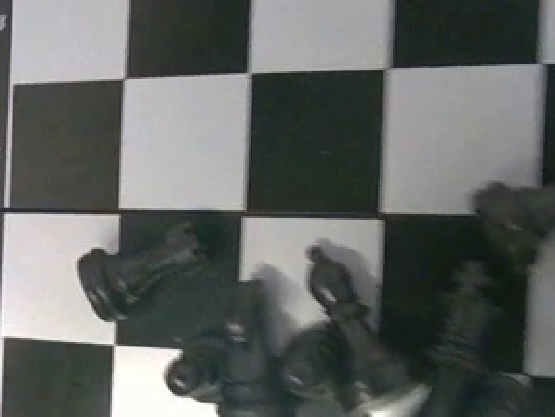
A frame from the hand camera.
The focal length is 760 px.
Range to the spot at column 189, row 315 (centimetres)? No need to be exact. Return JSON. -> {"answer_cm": 18}
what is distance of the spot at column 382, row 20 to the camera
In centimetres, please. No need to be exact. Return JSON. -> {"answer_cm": 17}
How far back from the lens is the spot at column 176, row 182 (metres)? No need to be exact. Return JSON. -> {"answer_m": 0.18}
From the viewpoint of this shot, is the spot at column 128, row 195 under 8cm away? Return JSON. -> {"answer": false}
